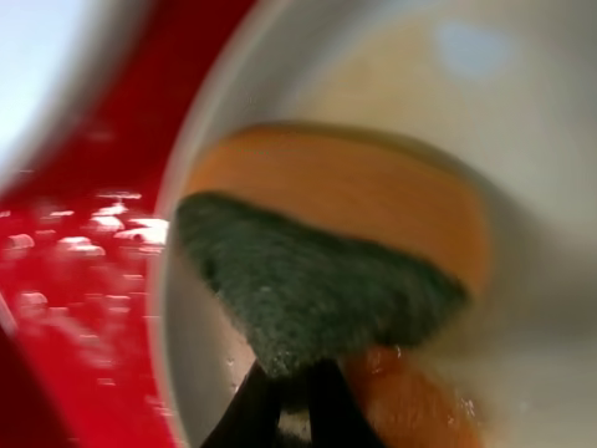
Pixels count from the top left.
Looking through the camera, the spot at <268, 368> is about eight centimetres away.
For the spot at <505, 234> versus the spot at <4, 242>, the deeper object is the spot at <4, 242>.
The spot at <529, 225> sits eight centimetres from the camera.
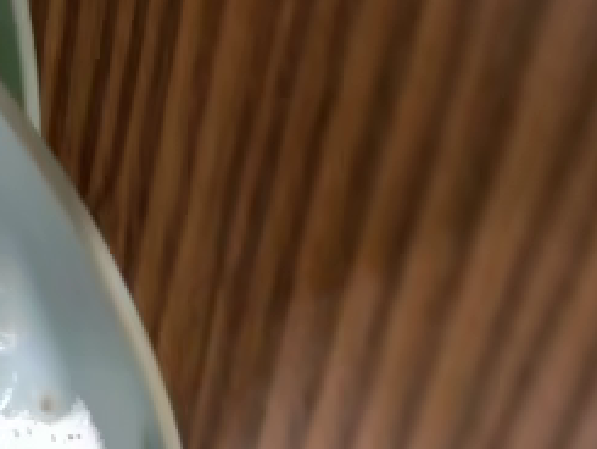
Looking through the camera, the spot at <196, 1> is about ten centimetres away.
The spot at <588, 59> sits eleven centimetres from the camera.
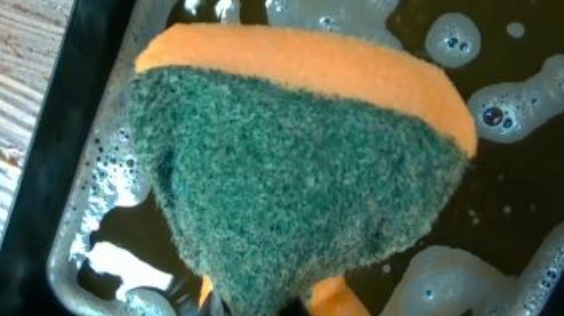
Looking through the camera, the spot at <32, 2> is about twenty centimetres away.
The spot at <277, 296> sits eight centimetres from the camera.
